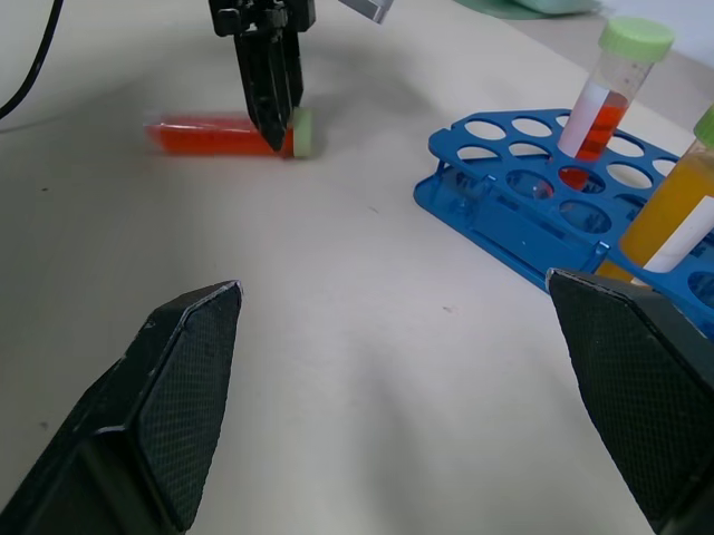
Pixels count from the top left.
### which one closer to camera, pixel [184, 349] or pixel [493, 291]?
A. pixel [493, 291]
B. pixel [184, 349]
B.

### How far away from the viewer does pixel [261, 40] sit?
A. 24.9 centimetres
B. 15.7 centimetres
A.

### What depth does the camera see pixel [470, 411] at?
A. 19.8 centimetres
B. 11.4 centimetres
A.

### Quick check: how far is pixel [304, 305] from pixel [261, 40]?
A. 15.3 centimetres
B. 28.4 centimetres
A.

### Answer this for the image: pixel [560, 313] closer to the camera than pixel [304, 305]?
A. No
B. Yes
B.

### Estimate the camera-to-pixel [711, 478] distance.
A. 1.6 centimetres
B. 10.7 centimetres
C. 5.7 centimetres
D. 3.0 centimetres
C.

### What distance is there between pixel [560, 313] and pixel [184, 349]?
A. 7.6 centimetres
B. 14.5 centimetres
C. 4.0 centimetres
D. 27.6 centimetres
A.

